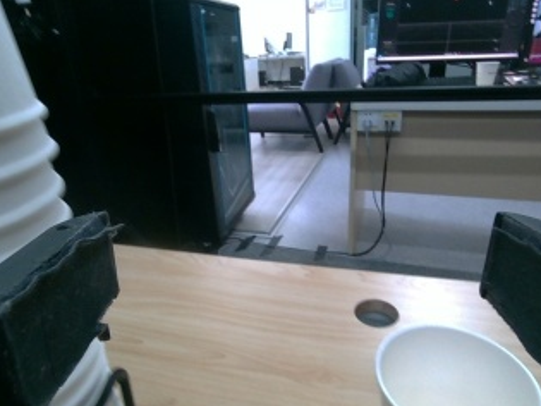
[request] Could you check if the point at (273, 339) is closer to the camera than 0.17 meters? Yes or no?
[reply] no
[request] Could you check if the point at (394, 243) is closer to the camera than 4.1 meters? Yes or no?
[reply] yes
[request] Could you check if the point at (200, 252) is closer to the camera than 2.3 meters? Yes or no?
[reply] yes
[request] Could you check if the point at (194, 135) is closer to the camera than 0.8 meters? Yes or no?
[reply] no
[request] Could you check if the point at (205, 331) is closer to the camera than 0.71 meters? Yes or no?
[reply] yes
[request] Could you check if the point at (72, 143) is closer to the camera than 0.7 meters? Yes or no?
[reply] no
